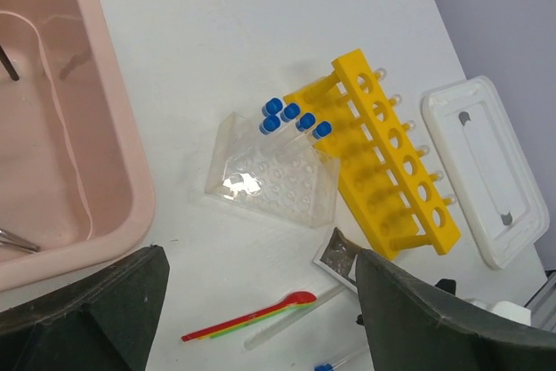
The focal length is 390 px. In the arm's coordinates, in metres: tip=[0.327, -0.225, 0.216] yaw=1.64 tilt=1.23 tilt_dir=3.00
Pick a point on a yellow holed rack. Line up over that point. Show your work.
Yellow holed rack: pixel (388, 190)
Going straight down, the gripper lands at: (142, 290)
Error right in the picture ≈ 0.282 m
Error up in the picture ≈ 0.134 m
Picture right, in the arm's axes = (cos(yaw), sin(yaw)) = (cos(1.64), sin(1.64)) = (-0.069, 0.998)
Picture up, in the arm's axes = (-sin(yaw), cos(yaw)) = (-0.998, -0.069)
Move = error right × picture right + error up × picture up = 0.282 × (-0.069, 0.998) + 0.134 × (-0.998, -0.069) = (-0.153, 0.272) m
New position = tip + move = (0.327, -0.225) + (-0.153, 0.272) = (0.174, 0.047) m
Distance to move = √((-0.153)² + 0.272²) = 0.312 m
Lined up before moving (within 0.02 m)? 0.312 ≥ 0.02, so no
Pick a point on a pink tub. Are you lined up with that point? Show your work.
Pink tub: pixel (40, 134)
Going straight down, the gripper lands at: (142, 290)
Error right in the picture ≈ -0.093 m
Error up in the picture ≈ 0.117 m
Picture right, in the arm's axes = (cos(yaw), sin(yaw)) = (cos(1.64), sin(1.64)) = (-0.069, 0.998)
Picture up, in the arm's axes = (-sin(yaw), cos(yaw)) = (-0.998, -0.069)
Move = error right × picture right + error up × picture up = -0.093 × (-0.069, 0.998) + 0.117 × (-0.998, -0.069) = (-0.110, -0.101) m
New position = tip + move = (0.327, -0.225) + (-0.110, -0.101) = (0.217, -0.326) m
Distance to move = √((-0.110)² + (-0.101)²) = 0.149 m
Lined up (within 0.02 m)? 0.149 ≥ 0.02, so no
